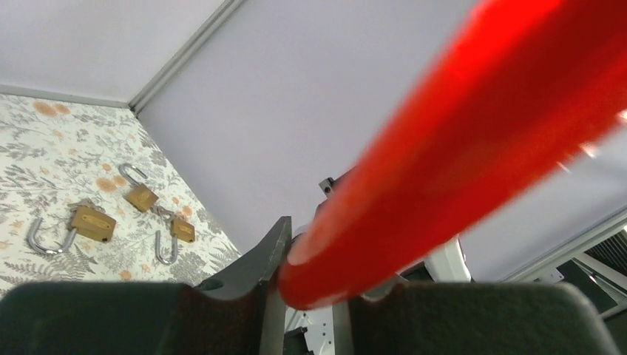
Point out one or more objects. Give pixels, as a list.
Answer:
- red cable [473, 140]

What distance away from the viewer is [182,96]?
3.061 ft

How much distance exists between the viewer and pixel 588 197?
0.758m

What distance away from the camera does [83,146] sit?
2.197ft

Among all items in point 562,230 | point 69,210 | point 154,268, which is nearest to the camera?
point 69,210

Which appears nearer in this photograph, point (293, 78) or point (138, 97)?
point (293, 78)

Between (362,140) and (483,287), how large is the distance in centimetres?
83.0

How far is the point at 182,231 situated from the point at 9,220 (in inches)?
12.28

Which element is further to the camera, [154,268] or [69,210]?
[154,268]

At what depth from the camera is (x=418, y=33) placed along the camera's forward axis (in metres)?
0.784

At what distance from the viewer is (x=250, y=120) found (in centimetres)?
90.3

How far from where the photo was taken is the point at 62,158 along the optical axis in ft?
1.990

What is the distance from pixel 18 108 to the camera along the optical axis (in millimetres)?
601

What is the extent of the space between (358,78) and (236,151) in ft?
1.299

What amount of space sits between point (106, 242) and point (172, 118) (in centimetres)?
48.5

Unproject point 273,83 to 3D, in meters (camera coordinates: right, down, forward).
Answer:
(-0.115, -0.268, 0.877)

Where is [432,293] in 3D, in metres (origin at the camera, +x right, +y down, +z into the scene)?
(0.013, 0.012, 0.034)

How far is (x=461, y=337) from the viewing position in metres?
0.031
